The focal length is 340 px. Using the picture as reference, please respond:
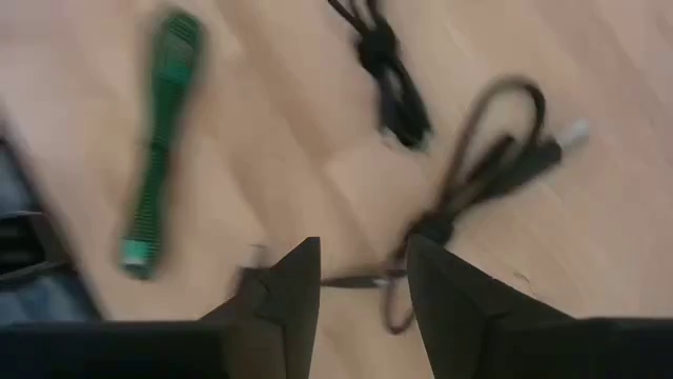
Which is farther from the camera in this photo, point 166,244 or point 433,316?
point 166,244

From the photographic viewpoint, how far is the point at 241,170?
0.194m

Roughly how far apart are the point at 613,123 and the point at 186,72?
209mm

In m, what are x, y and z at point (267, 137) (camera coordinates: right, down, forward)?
(-0.036, -0.030, 0.186)

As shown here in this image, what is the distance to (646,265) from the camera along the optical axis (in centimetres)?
13.7

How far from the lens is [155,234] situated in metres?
0.213

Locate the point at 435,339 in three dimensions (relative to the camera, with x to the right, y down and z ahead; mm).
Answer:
(25, 36, 83)

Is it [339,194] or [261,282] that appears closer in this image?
[261,282]

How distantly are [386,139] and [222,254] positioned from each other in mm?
118

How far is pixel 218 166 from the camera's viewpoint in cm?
19.9

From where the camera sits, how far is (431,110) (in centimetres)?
15.7

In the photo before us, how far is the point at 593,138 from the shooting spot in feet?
0.453

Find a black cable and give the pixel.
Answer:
(473, 183)

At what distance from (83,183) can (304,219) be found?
0.559ft

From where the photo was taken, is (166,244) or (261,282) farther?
(166,244)

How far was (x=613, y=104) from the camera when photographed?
135 millimetres

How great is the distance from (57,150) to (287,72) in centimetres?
19.0

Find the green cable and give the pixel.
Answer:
[156,158]

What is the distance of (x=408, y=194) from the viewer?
16.5 cm
